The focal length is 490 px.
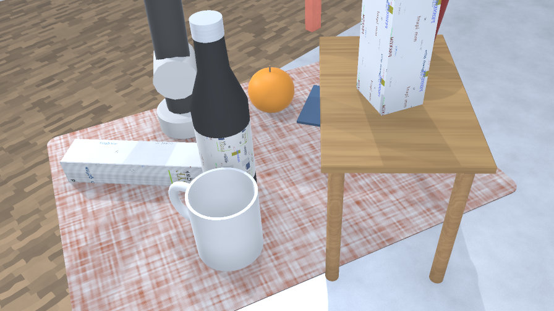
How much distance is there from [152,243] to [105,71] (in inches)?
88.05

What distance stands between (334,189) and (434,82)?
0.468 ft

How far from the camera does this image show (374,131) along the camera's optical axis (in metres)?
0.400

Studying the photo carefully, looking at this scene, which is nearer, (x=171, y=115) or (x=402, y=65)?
(x=402, y=65)

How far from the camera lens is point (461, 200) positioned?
40.7 centimetres

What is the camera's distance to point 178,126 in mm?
658

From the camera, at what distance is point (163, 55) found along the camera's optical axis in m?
0.606

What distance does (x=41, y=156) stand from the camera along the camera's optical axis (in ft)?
6.804

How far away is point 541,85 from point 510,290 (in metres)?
0.389

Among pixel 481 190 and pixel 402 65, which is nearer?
pixel 402 65

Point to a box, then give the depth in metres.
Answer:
[131, 162], 0.594 metres

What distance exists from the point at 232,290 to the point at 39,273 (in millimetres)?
1374

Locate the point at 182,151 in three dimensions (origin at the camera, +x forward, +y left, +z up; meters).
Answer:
(0.605, 0.117, 0.005)

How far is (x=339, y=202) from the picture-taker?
1.375 ft

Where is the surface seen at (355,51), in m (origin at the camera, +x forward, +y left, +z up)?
(0.498, -0.080, 0.106)

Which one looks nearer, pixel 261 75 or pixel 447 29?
pixel 261 75

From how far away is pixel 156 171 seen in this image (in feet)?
1.948

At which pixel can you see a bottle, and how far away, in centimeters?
[218,100], 47.1 centimeters

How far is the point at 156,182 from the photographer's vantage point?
607mm

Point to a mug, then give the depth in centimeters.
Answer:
(219, 200), 53.7 centimeters
